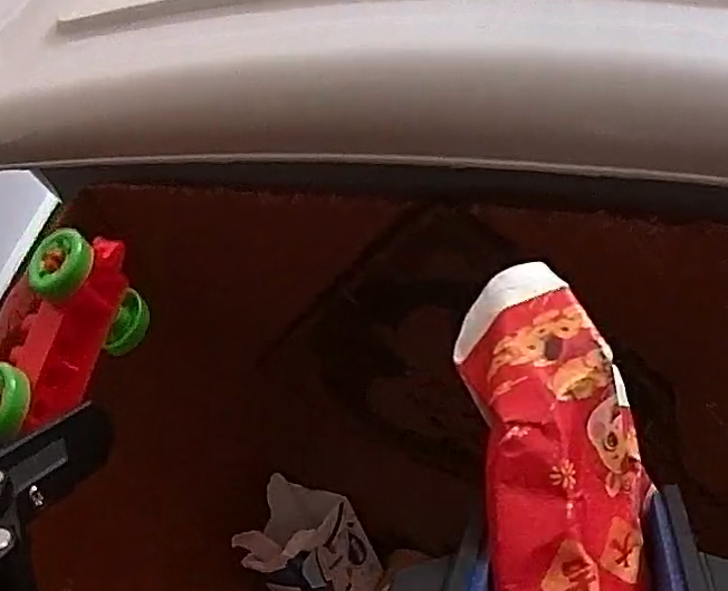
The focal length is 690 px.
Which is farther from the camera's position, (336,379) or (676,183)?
(336,379)

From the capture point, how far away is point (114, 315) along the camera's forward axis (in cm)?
19.4

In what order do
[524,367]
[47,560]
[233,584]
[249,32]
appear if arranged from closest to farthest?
[524,367] < [249,32] < [47,560] < [233,584]

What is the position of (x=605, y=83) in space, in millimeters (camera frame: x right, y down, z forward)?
(56, -53, 154)

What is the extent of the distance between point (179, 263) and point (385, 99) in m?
0.147

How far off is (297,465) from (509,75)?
0.280 m

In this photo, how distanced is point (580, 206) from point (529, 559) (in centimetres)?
12.7

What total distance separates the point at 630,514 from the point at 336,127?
0.131 m

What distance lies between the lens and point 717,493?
0.719 ft

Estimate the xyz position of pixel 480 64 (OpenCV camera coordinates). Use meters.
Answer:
(0.027, -0.060, 0.169)

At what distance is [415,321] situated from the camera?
0.847 feet

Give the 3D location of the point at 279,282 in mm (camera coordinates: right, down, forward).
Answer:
(-34, -5, 275)

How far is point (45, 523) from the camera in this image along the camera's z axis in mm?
265

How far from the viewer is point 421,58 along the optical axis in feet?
0.578

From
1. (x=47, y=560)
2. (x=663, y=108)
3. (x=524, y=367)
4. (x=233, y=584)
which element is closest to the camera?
(x=524, y=367)

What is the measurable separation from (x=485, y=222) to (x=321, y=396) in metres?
0.151

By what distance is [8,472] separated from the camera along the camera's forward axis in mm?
145

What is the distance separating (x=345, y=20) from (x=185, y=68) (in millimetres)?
53

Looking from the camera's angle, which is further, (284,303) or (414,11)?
(284,303)

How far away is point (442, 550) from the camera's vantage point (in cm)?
39.3

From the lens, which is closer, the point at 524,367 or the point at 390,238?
the point at 524,367

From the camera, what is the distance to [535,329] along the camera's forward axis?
0.351ft

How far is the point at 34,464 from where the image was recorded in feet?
0.496
